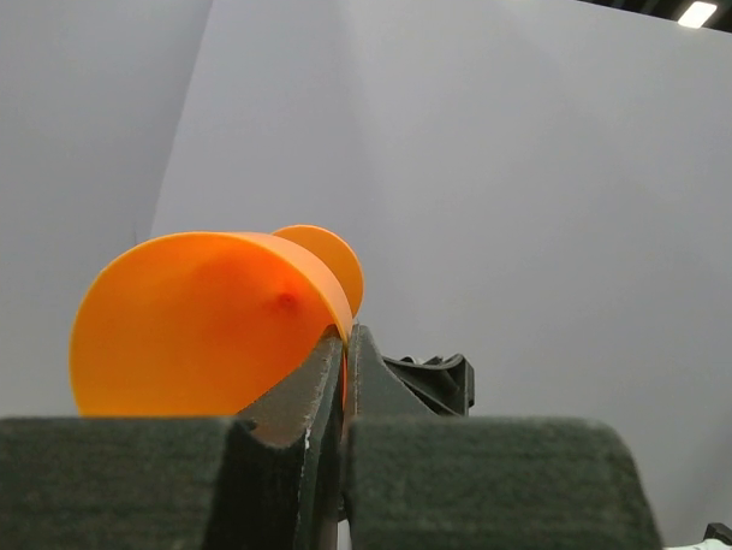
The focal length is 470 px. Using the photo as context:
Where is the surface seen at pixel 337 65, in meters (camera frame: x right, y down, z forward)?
(-0.045, -0.326, 0.732)

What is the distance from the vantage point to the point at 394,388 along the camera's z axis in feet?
0.31

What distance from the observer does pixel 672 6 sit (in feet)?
7.93

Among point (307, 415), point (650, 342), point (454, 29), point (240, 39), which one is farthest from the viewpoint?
point (240, 39)

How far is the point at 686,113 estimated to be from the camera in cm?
60.4

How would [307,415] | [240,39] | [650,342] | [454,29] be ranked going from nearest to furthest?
[307,415], [650,342], [454,29], [240,39]

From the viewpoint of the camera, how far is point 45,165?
621mm

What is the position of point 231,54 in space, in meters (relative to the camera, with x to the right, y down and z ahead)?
(-0.224, -0.367, 0.784)

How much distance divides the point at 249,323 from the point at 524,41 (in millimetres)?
645

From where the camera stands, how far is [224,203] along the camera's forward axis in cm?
79.9

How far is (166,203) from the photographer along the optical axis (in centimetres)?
83.2

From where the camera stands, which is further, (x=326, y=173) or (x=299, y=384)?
(x=326, y=173)

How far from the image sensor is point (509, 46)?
2.166 feet

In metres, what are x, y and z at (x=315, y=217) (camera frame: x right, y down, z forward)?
(-0.080, -0.092, 0.754)

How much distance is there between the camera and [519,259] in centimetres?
67.1

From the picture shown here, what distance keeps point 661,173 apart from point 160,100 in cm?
75.7

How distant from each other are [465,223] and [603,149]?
209 mm

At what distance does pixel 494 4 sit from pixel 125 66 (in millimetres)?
538

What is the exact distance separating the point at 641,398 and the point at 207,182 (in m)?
0.75

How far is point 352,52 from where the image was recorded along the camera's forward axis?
725 mm

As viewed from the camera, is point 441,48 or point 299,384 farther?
point 441,48

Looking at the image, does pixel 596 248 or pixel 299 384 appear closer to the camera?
pixel 299 384
